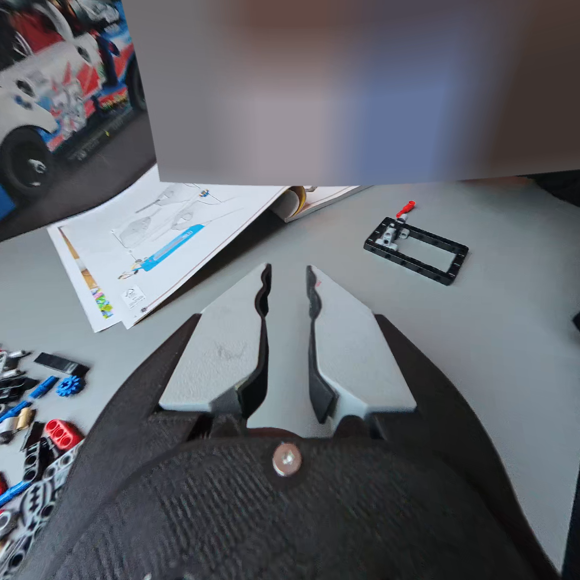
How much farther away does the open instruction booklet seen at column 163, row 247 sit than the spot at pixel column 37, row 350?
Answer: about 5.6 cm
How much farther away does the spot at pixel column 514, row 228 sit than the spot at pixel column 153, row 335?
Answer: about 7.3 cm
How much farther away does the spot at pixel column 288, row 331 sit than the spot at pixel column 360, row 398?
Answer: about 13.3 cm
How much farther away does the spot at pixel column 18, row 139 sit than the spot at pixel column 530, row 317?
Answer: about 3.8 cm
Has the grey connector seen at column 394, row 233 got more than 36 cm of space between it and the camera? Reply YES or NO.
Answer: NO
